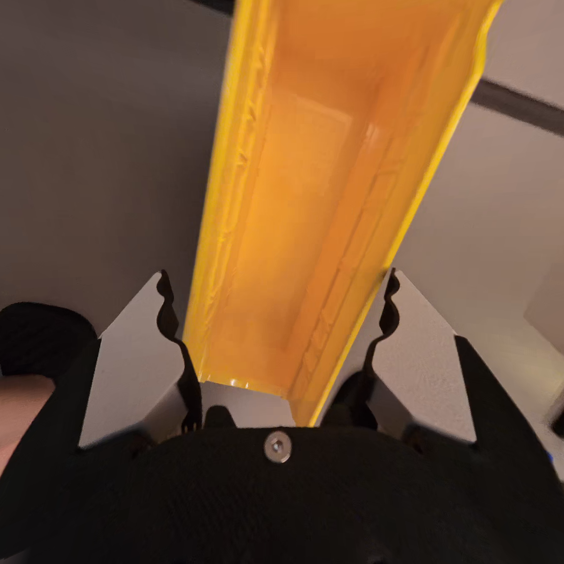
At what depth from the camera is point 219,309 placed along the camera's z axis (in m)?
0.237

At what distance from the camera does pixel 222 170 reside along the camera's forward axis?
126mm

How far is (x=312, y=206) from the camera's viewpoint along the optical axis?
233 mm

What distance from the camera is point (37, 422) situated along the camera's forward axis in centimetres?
5.8

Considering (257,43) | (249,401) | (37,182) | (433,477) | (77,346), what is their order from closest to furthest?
(433,477) < (257,43) < (37,182) < (77,346) < (249,401)

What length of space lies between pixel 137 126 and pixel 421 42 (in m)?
0.268

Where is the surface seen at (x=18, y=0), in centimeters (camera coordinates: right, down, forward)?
(-24.2, -25.9, 21.7)

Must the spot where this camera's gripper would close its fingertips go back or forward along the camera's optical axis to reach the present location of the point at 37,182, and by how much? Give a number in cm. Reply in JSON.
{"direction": "forward", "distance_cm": 12.0}

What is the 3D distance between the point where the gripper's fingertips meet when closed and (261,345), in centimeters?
14.8

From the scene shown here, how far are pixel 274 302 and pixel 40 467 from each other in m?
0.227

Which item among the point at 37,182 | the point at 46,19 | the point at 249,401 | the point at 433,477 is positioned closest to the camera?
the point at 433,477

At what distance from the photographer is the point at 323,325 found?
206mm

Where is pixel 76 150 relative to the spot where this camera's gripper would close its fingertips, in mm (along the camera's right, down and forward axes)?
(-227, -132, 109)

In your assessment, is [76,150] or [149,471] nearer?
[149,471]

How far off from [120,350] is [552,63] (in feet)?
1.497

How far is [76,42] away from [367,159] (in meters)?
0.302

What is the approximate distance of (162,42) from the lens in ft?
0.762

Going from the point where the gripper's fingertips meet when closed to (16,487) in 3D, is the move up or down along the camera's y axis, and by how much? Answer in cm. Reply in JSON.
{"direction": "down", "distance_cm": 5.5}

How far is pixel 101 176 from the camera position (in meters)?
0.273

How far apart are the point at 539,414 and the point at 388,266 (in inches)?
23.08

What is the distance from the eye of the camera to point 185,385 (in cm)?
7.0

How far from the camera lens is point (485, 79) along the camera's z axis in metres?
0.253

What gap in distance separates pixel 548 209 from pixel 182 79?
464 millimetres

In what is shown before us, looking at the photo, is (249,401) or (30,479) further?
(249,401)

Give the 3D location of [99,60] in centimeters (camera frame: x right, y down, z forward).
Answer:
(-18.2, -22.0, 23.5)

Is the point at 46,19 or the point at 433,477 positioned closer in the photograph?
the point at 433,477

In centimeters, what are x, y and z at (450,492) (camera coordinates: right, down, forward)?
(3.1, 3.9, 4.4)
